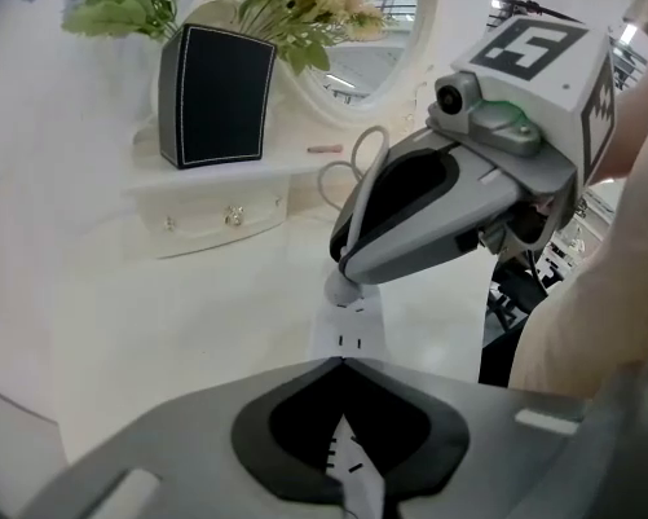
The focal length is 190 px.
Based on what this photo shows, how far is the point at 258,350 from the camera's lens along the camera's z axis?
15.4 centimetres

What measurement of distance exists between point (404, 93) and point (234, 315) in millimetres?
705

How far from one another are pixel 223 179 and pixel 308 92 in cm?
25.2

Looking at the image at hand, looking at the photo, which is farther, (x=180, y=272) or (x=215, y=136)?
(x=180, y=272)

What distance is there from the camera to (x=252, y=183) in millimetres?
203

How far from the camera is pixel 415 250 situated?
92mm

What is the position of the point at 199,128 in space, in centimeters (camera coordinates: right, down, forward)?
(-11.0, -11.3, 14.0)

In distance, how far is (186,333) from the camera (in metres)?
0.146

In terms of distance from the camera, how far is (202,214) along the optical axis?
186 millimetres

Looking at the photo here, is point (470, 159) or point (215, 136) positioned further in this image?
point (215, 136)

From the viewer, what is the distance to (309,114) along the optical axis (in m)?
0.319

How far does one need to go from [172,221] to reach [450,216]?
0.229 meters

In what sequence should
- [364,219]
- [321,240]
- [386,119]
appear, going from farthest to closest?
1. [386,119]
2. [321,240]
3. [364,219]

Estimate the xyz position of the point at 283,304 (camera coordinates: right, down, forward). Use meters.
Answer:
(-0.041, 0.045, 0.193)

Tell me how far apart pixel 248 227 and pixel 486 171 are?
240 millimetres

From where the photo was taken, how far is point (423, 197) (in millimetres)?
95

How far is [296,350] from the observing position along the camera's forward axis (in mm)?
162

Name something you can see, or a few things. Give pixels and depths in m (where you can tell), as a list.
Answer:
- white power strip (347, 321)
- plug (340, 289): 0.130 m
